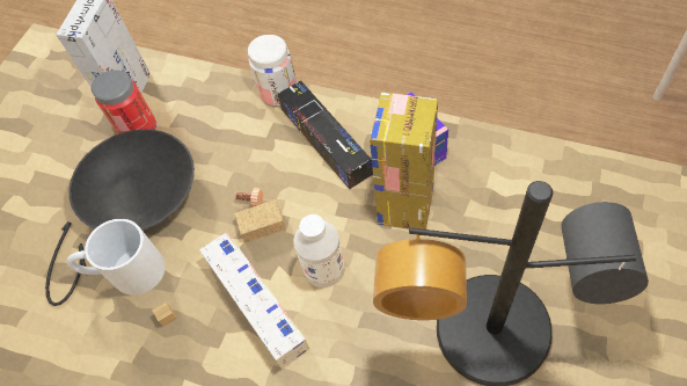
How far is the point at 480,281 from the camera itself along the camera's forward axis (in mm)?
823

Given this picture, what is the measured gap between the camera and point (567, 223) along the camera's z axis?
69.2cm

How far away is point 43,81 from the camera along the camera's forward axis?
1101 millimetres

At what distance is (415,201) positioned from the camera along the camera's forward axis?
819 mm

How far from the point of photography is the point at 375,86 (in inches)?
83.06

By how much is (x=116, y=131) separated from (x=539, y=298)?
675mm

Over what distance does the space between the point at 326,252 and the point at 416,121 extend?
7.71 inches

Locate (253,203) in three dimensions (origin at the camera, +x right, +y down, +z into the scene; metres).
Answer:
(-0.128, 0.015, 0.914)

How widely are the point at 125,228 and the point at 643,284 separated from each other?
25.56 inches

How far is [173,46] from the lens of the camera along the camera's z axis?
7.491 ft

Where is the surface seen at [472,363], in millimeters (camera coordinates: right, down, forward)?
(161, 213, 766)

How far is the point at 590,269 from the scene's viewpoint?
636 mm

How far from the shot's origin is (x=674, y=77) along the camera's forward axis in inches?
79.44

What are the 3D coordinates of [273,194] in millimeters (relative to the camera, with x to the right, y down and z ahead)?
(-101, 2, 942)

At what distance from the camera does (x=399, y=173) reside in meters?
0.771

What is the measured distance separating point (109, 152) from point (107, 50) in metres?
0.148
